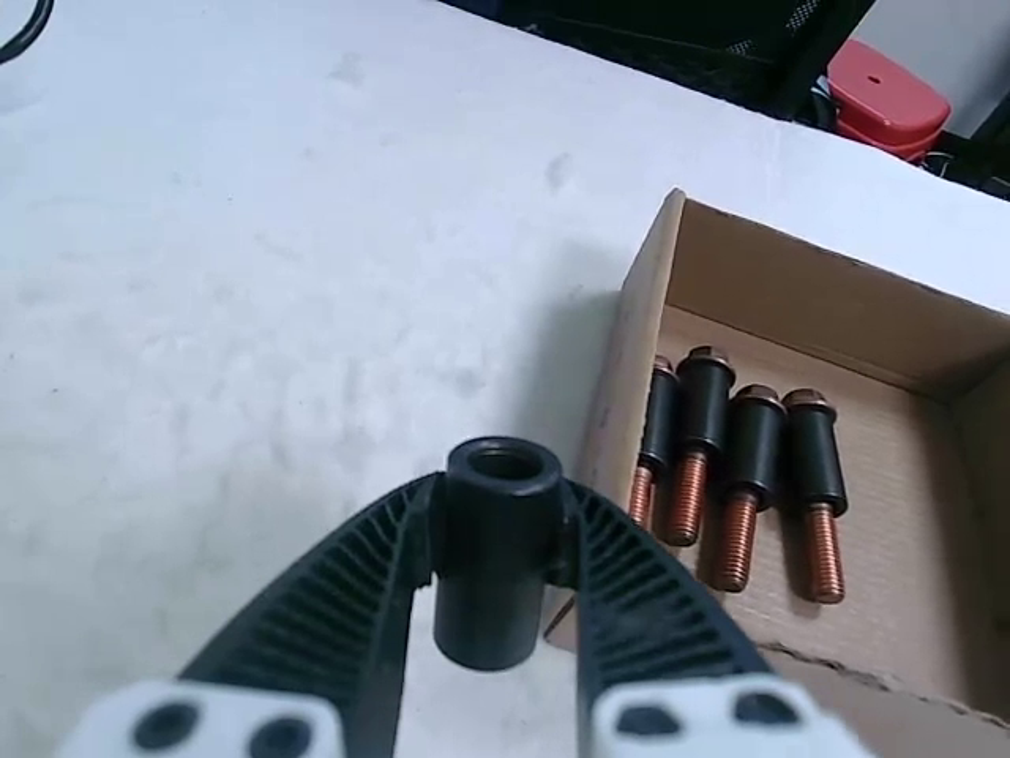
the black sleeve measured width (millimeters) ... 22
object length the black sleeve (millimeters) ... 42
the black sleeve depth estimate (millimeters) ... 122
